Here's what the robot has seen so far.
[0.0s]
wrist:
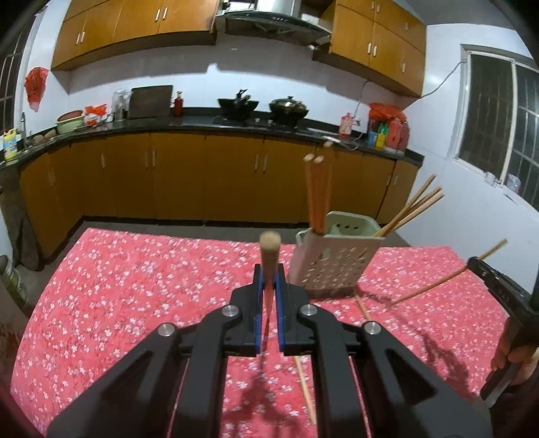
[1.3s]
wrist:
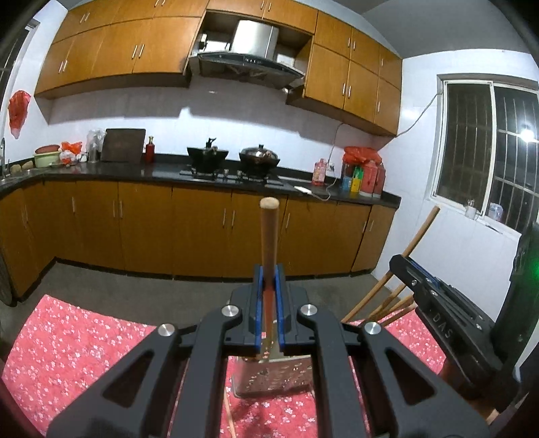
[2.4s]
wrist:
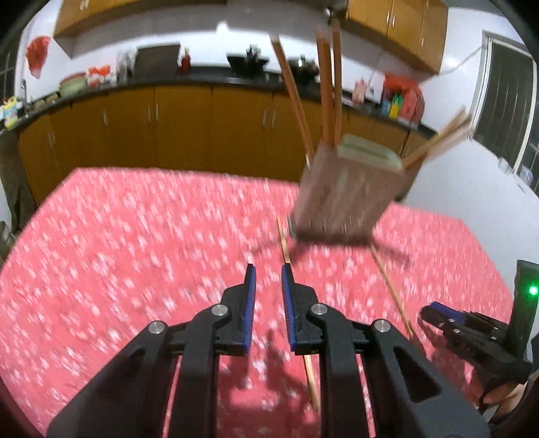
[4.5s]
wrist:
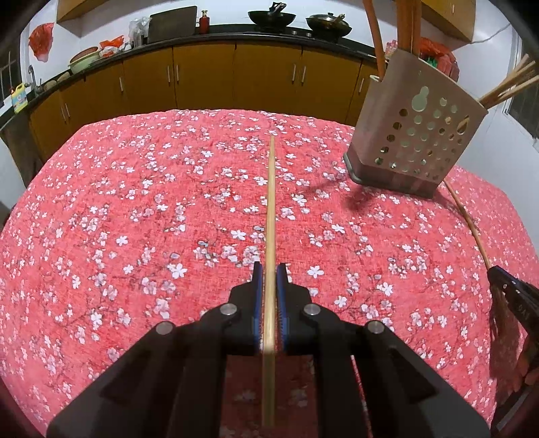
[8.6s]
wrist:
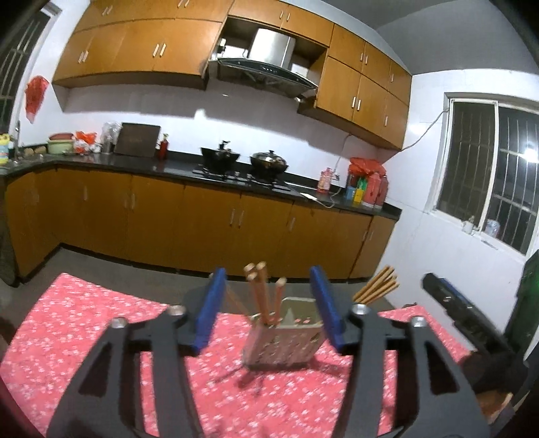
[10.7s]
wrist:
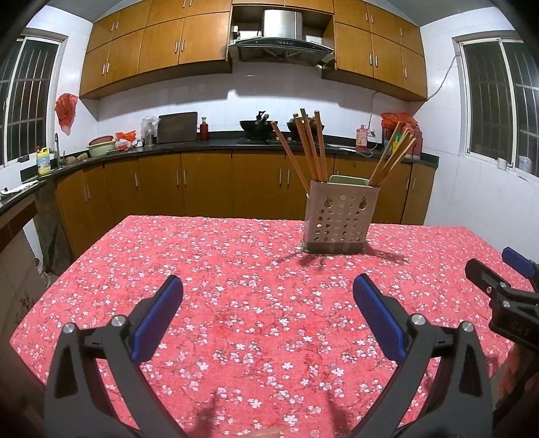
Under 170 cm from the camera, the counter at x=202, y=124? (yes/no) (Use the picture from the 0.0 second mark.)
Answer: Yes
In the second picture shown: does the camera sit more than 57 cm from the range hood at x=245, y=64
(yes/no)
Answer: Yes
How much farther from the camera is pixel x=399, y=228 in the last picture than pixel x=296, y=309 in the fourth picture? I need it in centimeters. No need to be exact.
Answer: 45 cm
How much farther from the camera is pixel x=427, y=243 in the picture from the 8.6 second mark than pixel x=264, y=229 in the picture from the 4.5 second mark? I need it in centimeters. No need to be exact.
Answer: 129 cm
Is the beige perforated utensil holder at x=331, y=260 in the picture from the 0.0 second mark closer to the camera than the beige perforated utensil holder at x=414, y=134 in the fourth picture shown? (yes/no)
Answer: No
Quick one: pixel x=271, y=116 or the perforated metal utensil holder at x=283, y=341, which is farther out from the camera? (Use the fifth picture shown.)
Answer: Pixel x=271, y=116
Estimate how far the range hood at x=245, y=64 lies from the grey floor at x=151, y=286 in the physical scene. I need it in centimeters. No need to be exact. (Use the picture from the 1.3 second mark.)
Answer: 173 cm
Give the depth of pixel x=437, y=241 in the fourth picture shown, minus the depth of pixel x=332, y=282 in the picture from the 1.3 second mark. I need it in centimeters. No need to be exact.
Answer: -163 cm
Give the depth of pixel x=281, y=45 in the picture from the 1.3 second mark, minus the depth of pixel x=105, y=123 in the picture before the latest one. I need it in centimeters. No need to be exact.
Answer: 20 cm
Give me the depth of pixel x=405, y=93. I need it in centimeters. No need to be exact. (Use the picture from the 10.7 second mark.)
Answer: 151 cm
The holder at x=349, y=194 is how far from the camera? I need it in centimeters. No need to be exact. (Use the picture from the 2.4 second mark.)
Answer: 25 cm
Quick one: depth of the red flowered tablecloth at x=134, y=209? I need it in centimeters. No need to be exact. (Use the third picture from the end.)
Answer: 15 cm
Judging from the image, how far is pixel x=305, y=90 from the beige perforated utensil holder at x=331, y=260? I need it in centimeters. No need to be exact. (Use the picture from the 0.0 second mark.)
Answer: 187 cm
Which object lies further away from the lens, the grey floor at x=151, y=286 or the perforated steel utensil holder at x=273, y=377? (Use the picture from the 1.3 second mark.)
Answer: The grey floor
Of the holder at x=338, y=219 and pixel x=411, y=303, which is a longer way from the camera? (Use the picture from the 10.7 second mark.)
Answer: The holder at x=338, y=219
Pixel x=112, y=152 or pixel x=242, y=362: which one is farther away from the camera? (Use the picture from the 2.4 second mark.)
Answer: Pixel x=112, y=152
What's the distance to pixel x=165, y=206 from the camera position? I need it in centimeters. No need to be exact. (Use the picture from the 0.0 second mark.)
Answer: 141 cm
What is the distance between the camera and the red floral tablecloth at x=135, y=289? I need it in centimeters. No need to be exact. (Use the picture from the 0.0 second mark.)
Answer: 29 cm
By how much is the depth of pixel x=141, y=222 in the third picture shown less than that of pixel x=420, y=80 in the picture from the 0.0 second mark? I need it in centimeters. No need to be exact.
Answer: 106 cm
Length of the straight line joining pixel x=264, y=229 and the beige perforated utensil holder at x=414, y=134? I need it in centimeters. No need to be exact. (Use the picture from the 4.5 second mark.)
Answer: 17 cm
